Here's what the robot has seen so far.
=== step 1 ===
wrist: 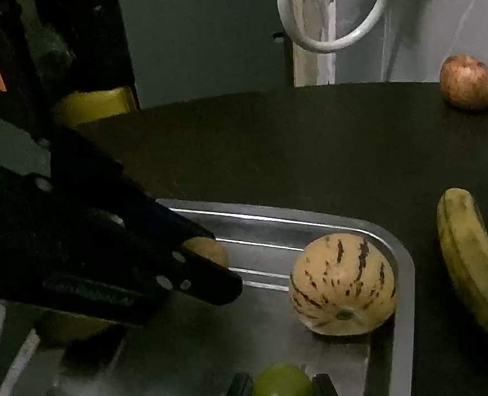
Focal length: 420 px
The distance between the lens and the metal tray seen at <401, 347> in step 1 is 18.6 cm.
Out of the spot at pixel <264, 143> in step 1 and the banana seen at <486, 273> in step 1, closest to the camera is the banana seen at <486, 273> in step 1.
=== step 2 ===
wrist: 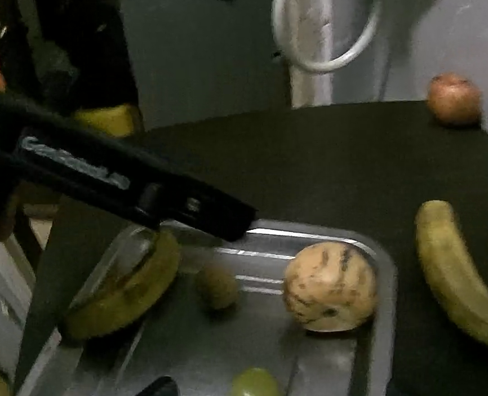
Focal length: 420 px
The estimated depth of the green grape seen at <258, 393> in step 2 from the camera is 19.3 cm.
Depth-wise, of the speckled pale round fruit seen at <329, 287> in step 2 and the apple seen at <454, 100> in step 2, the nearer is the speckled pale round fruit.
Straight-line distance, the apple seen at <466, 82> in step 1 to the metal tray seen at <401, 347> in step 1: 32.0 cm.
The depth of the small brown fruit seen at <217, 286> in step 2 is 25.3 cm.
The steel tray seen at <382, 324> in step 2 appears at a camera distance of 22.3 cm.
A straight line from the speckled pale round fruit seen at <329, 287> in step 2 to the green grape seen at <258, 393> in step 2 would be 6.5 cm long.
